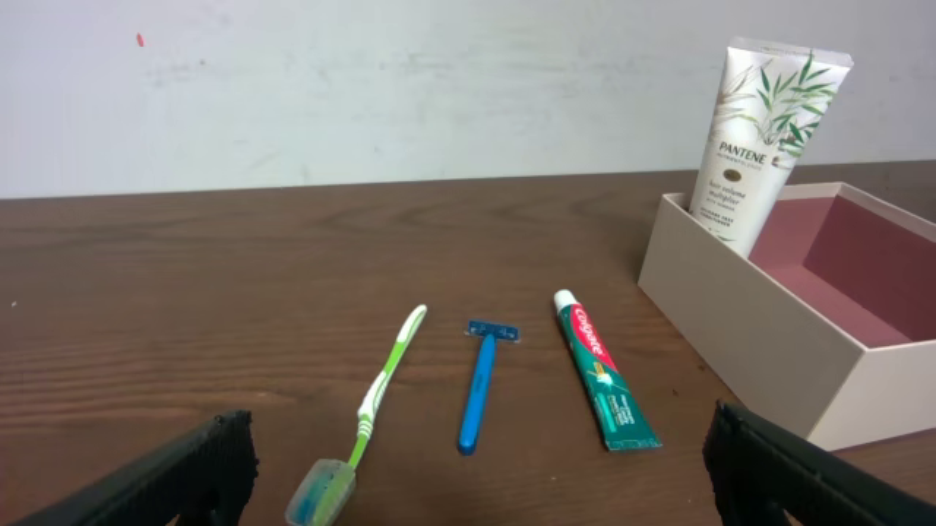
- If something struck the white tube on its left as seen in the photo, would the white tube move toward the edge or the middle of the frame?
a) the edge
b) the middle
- a)
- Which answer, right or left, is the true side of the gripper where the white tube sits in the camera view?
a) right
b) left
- a)
